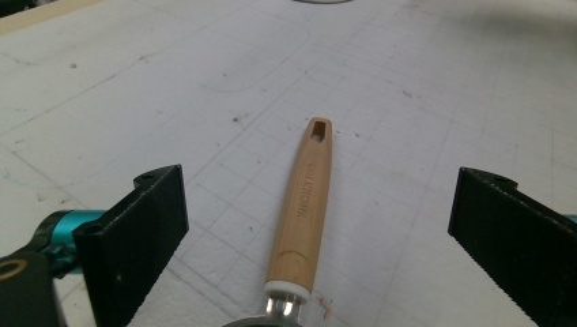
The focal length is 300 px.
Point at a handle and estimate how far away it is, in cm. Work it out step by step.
Pixel: (301, 221)
Opposite edges: (283, 205), (324, 212)
Size in pixels = √((324 − 283)² + (212 − 205)²) = 42 px
Real size ≈ 2.1 cm
Depth = focal length × real size / size in pixels = 300 × 2.1 / 42 = 15.0 cm
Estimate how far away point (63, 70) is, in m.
0.241
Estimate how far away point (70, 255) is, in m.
0.066
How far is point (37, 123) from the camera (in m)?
0.198
